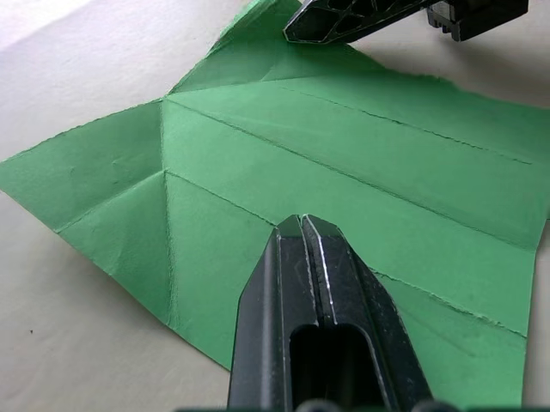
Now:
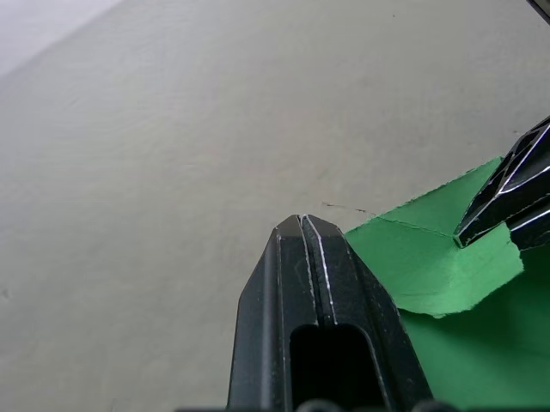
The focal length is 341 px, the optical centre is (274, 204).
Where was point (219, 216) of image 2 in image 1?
[172, 134]
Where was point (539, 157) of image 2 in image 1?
moved
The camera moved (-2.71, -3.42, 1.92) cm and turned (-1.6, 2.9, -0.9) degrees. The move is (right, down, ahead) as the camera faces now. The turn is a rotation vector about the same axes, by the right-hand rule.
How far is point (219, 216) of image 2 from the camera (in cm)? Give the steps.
Match in image 1: (172, 134)
Lens distortion: small
With the camera's turn undone = (172, 134) rotated by (1.6, -2.9, 0.9) degrees = (153, 121)
Shift in y = 121 - 216 = -95 px
Pixels from centre = 121 - 204 = -83 px
Depth = (focal length * move down - pixels from centre * move ahead) / shift = (341 * (-3.42) - (-83) * 1.92) / (-95) = (-1166.22 - (-159.36)) / (-95) = -1006.86 / (-95) = 10.6 cm
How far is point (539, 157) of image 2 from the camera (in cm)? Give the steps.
Match in image 1: it moved, so can't triangulate
Estimated depth: about 9.0 cm
